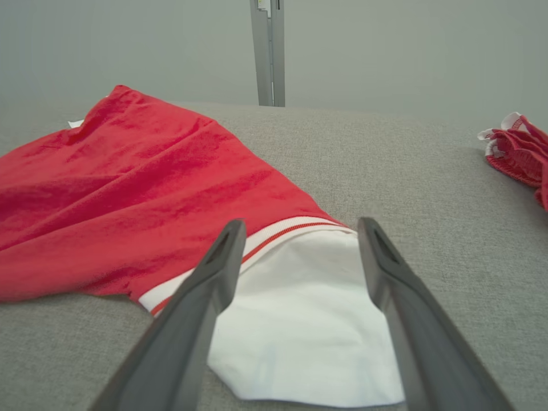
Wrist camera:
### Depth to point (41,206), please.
From the lens, point (41,206) is about 22 centimeters away.

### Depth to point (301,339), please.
From the lens, point (301,339) is about 16 centimeters away.

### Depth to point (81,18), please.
From the lens, point (81,18) is about 72 centimeters away.

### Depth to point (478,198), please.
From the lens, point (478,198) is about 24 centimeters away.

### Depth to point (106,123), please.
From the lens, point (106,123) is about 31 centimeters away.

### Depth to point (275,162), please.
From the lens, point (275,162) is about 29 centimeters away.

